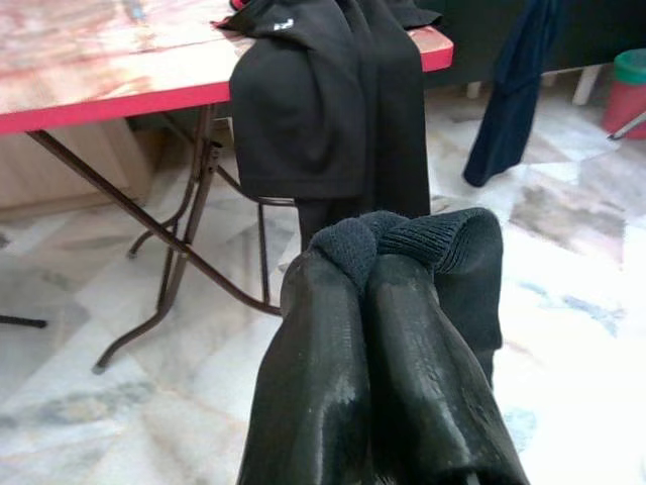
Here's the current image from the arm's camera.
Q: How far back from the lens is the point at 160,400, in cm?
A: approximately 87.5 cm
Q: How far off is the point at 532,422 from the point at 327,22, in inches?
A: approximately 31.4 in
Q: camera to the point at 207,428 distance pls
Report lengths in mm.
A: approximately 823 mm
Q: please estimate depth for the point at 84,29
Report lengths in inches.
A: approximately 20.5 in
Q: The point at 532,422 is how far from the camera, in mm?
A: approximately 790 mm
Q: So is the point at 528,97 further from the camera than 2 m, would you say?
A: no
